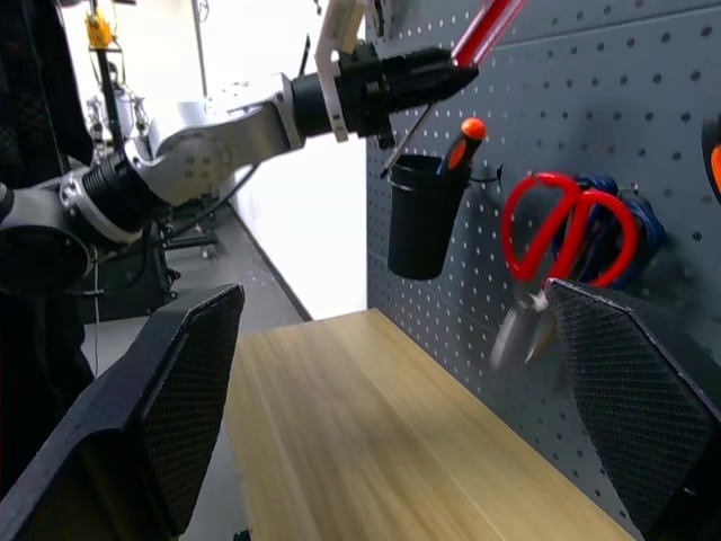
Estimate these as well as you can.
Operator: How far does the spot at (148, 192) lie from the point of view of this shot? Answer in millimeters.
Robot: 323 mm
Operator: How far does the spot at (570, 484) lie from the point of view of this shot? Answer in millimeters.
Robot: 416 mm
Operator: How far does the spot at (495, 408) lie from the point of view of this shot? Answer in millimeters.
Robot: 513 mm
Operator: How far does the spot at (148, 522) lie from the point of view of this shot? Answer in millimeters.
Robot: 66 mm
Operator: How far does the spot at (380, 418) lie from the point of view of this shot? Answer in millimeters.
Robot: 510 mm
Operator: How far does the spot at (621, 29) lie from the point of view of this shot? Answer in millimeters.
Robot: 303 mm
